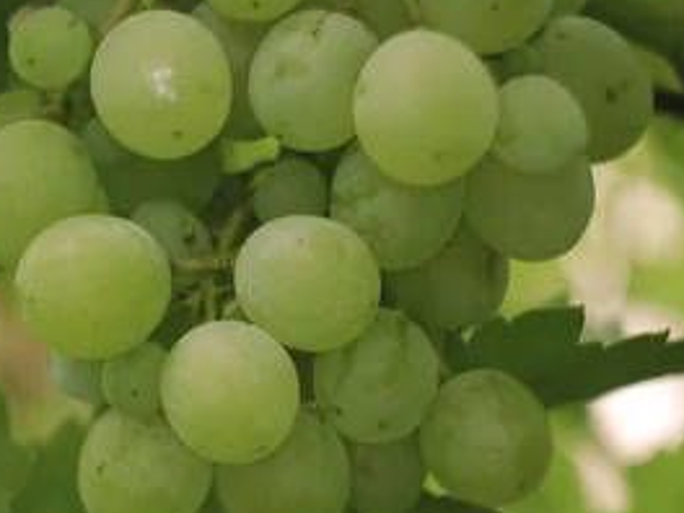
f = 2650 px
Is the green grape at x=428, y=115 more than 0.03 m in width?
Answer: no
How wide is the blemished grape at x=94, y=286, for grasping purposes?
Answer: Close to 0.017 m.
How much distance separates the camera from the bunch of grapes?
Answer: Roughly 0.318 m.
